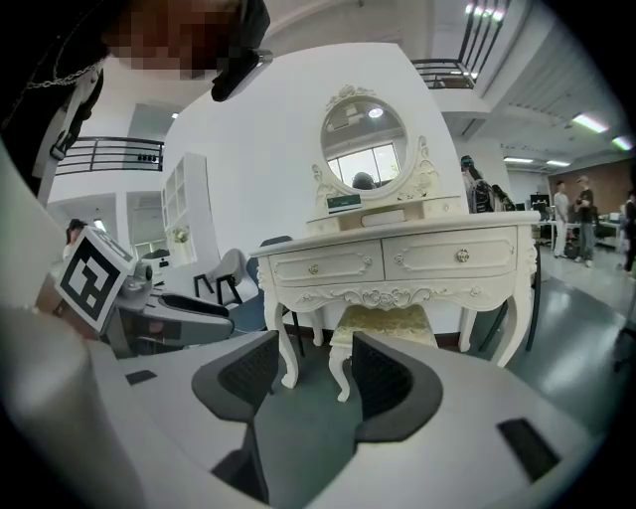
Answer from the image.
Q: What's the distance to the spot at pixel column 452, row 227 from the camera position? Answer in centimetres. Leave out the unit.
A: 27.1
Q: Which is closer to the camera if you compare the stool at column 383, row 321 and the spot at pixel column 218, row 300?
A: stool at column 383, row 321
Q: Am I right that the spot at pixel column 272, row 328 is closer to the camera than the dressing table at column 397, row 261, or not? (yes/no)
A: No.
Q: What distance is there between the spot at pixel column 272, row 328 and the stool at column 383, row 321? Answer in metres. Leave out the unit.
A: 0.444
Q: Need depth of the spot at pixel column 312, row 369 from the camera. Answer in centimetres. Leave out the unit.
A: 74.5
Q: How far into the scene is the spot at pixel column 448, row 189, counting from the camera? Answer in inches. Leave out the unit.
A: 20.2
